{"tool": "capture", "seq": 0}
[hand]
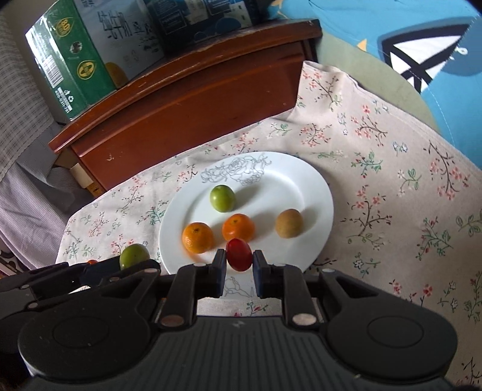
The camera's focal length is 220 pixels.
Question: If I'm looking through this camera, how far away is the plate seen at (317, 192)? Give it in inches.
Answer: 9.3in

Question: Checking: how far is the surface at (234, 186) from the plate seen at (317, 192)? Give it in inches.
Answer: 4.3in

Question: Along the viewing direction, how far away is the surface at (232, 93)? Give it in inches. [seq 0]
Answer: 12.6in

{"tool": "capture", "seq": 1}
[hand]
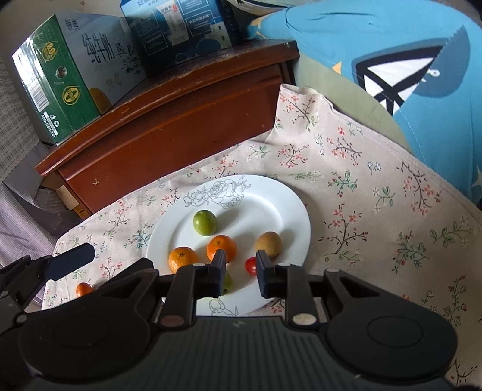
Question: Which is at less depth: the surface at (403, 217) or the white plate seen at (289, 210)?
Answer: The surface at (403, 217)

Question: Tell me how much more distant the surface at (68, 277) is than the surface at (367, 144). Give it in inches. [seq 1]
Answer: 3.8in

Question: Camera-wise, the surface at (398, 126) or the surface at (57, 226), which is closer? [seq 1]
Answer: The surface at (398, 126)

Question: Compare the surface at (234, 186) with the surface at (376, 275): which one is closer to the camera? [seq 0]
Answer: The surface at (376, 275)

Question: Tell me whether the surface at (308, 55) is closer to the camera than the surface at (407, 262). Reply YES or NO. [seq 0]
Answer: NO

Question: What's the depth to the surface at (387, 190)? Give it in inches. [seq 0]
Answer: 8.5in

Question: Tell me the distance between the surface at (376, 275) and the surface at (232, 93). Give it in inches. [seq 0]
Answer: 12.3in

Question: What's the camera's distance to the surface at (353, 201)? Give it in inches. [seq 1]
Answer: 9.9in

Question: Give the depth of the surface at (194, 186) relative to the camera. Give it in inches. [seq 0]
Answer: 12.2in

